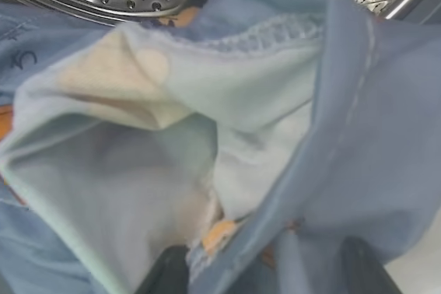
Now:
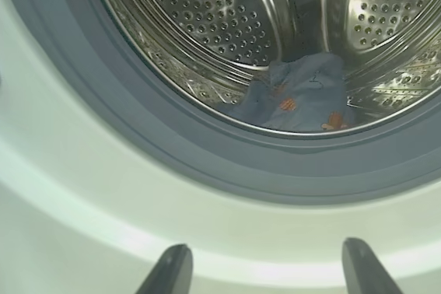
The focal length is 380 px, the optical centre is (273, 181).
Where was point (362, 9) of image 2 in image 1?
out of view
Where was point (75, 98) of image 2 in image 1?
out of view
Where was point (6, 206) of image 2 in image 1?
out of view
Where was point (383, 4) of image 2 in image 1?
out of view
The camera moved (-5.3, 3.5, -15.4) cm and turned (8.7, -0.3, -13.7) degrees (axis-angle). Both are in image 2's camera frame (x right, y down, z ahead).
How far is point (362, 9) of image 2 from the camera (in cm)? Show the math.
Match in image 1: out of view, so can't triangulate
Depth ≈ 53.0 cm
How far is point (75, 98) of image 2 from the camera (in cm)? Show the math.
Match in image 1: out of view, so can't triangulate
Depth ≈ 22.3 cm
